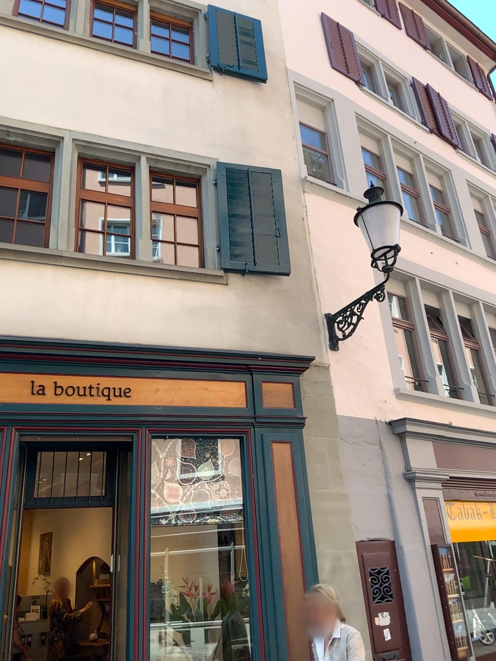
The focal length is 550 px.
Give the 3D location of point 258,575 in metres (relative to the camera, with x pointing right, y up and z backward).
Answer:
(0.08, -2.03, -4.53)

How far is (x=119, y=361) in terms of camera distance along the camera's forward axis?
475 centimetres

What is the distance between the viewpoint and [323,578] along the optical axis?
4.80 m

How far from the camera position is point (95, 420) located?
4.54 meters

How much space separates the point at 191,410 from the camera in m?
4.85

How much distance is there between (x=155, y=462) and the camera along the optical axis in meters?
4.66

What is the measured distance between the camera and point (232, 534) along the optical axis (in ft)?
15.7

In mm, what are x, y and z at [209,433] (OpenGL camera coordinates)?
(-352, -931, -4898)

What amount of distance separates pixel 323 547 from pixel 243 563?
741 mm

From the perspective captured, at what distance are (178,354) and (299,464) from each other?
1478mm

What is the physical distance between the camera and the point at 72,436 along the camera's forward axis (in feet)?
14.7

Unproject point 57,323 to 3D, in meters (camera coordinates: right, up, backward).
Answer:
(-1.65, 0.05, -4.73)

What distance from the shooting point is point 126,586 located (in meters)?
4.22

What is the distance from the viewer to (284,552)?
15.2 feet
